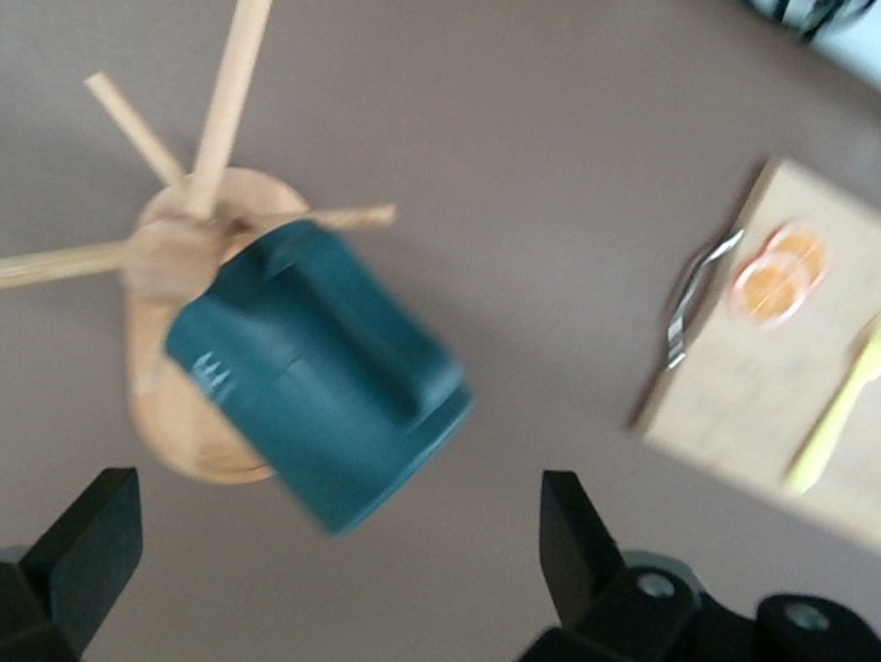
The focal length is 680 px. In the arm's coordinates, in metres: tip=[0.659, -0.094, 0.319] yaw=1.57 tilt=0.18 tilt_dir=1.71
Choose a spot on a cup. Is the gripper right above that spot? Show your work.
Cup: pixel (318, 373)
Going straight down, the gripper lands at: (318, 426)
Gap right in the image ≈ 0.001 m
Gap up in the image ≈ 0.017 m
Image right, in the arm's axes = (cos(yaw), sin(yaw)) = (cos(1.57), sin(1.57)) = (0.001, 1.000)
Image up, in the arm's axes = (-sin(yaw), cos(yaw)) = (-1.000, 0.001)
Move = gap right · image right + gap up · image up = 0.001 · (0.001, 1.000) + 0.017 · (-1.000, 0.001) = (-0.017, 0.001) m
Target = tip + move = (0.659, -0.094) + (-0.017, 0.001) = (0.642, -0.093) m
Length of the move = √((-0.017)² + 0.001²) = 0.017 m
Lined up (within 0.02 m)? 0.017 < 0.02, so yes
